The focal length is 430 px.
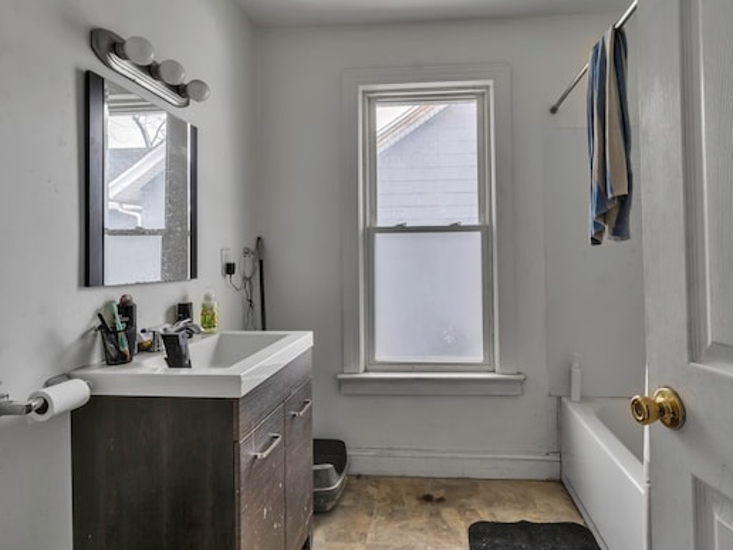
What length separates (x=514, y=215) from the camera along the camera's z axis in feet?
7.37

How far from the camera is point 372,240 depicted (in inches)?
95.5

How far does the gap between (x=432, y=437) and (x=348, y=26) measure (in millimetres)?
2265

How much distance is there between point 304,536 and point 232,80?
204cm

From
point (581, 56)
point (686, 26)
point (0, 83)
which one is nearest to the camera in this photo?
point (686, 26)

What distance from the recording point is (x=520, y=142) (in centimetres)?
224

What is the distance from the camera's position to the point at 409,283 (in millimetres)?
2405

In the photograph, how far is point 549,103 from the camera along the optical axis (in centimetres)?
221

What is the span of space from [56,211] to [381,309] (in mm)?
1577

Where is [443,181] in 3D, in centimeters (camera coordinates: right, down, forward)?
(44, -52, 237)

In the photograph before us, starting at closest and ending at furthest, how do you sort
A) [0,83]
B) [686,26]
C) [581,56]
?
1. [686,26]
2. [0,83]
3. [581,56]

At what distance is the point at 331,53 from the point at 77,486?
7.22ft

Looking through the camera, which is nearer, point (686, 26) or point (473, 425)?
point (686, 26)

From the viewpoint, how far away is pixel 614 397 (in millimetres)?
2151

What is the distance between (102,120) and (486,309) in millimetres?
1852

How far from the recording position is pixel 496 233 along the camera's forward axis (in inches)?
88.6

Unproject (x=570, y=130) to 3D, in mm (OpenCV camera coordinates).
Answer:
(1070, -758, 2178)

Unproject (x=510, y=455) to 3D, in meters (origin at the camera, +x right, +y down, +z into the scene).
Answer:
(0.76, 0.94, 2.24)

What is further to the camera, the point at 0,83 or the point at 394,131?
the point at 394,131

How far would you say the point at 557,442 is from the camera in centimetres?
221

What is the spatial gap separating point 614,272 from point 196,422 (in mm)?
2032

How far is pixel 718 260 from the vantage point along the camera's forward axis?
58 cm

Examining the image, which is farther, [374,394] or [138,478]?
[374,394]
